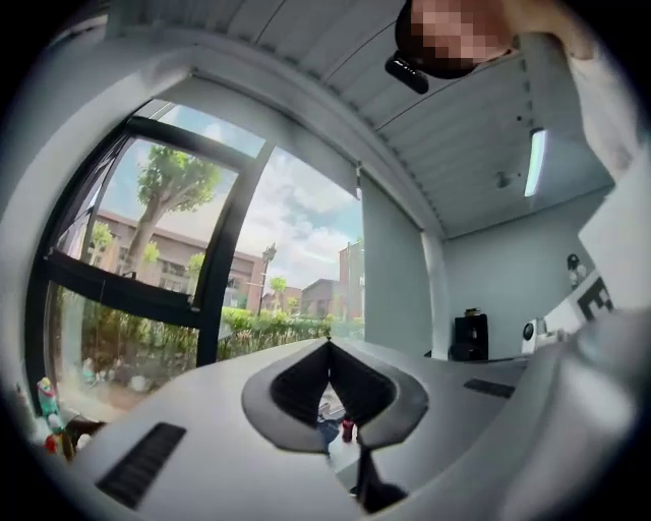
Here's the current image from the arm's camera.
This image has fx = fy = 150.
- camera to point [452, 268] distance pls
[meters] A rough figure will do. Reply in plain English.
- About 2.54 m.
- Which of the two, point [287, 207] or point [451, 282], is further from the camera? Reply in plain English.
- Point [451, 282] lies farther out.
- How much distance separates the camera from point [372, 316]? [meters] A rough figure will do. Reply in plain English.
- It's roughly 1.03 m from the lens.
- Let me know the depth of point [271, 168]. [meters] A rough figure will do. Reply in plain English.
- Estimated at 0.81 m.
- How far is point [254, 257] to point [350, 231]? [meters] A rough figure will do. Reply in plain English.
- Just about 0.70 m.
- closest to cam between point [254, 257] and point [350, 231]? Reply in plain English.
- Point [254, 257] sits closer.
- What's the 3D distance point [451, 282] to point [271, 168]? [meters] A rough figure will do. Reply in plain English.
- 3.34 m
